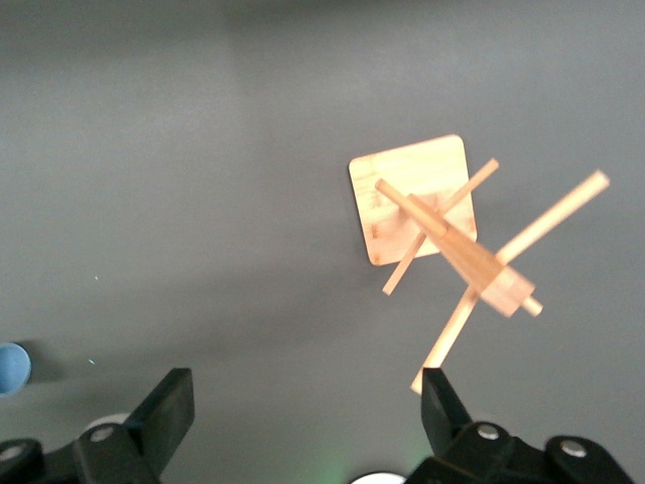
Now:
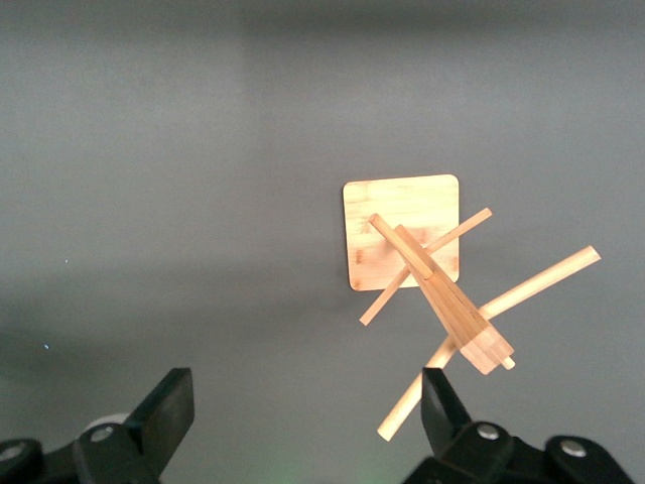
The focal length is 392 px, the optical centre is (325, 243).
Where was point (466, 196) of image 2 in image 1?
[472, 154]
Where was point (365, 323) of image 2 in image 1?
[388, 292]
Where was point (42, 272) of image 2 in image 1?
[76, 291]
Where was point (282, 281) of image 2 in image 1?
[303, 267]
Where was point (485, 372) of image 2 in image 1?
[508, 315]
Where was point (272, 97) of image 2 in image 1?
[266, 87]
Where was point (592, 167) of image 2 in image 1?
[599, 105]
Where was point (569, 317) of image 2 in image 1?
[597, 261]
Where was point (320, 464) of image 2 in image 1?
[367, 440]
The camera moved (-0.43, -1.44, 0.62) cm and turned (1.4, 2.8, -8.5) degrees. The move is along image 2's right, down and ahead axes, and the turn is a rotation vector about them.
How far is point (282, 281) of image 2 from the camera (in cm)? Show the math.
Match in image 1: (303, 267)
Lens distortion: small
Without the rotation = (303, 267) rotated by (-1.4, -2.8, 8.5) degrees = (280, 272)
Shift in y = 272 - 281 = -9 px, too small to triangulate
Depth by eye ≈ 59.1 cm
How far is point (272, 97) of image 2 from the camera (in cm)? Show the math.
Match in image 1: (266, 87)
Lens distortion: small
Without the rotation = (266, 87) rotated by (-1.4, -2.8, 8.5) degrees = (270, 89)
Shift in y = 89 - 97 = -8 px, too small to triangulate
Depth by eye ≈ 53.4 cm
